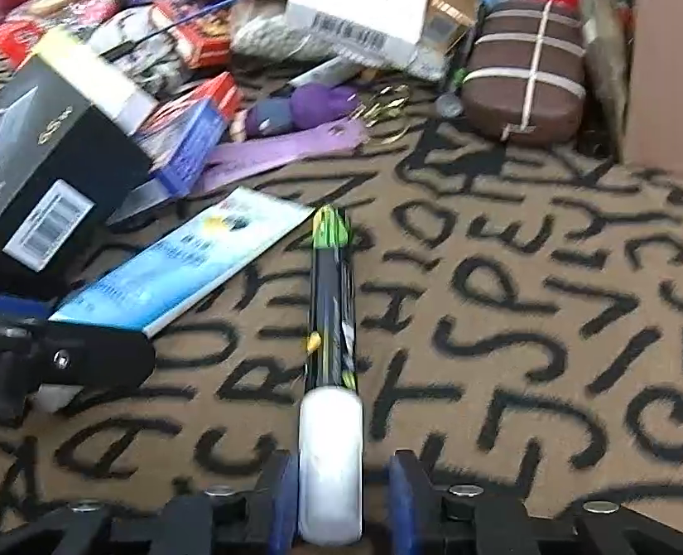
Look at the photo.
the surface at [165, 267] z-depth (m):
0.246
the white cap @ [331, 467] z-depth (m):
0.159
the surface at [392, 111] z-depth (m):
0.331
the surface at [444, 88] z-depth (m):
0.318
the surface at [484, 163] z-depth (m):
0.284
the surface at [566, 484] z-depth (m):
0.158
